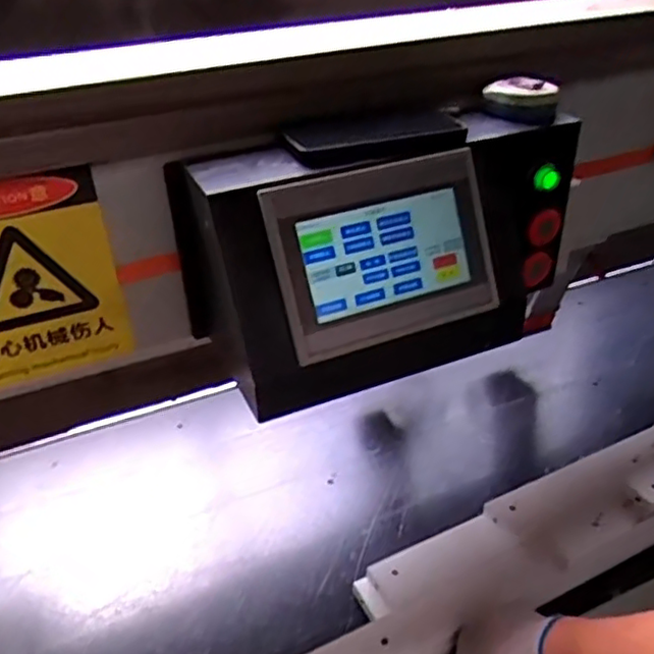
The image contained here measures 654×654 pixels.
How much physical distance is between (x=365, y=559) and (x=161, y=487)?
0.976ft

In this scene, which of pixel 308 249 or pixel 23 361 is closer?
pixel 308 249

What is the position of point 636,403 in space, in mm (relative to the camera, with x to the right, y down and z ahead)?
(555, 138, 1215)

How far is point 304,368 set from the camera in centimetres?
58.2

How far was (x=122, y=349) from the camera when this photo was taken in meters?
0.69

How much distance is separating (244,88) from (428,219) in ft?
0.72

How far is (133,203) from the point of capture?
61.5cm

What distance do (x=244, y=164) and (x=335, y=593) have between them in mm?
498

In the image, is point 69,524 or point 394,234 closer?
point 394,234

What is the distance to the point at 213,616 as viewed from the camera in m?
0.76

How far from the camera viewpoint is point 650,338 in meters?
1.22

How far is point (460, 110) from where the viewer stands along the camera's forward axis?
2.406 ft

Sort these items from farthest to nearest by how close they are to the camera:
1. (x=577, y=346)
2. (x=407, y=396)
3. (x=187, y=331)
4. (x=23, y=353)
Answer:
(x=577, y=346), (x=407, y=396), (x=187, y=331), (x=23, y=353)

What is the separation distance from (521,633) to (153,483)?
511mm

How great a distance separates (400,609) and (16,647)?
0.42m

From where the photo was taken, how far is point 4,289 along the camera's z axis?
1.995ft

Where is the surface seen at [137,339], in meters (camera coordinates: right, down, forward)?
(-0.193, 0.013, 0.689)

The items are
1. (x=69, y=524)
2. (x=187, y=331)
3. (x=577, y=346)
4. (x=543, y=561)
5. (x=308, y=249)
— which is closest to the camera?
(x=308, y=249)

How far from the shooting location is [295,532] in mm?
870

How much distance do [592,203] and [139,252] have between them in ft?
2.16

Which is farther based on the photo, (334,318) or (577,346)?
(577,346)

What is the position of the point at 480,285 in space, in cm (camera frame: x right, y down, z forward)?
(14.6, -3.9, 64.7)

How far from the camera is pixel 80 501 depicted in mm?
918
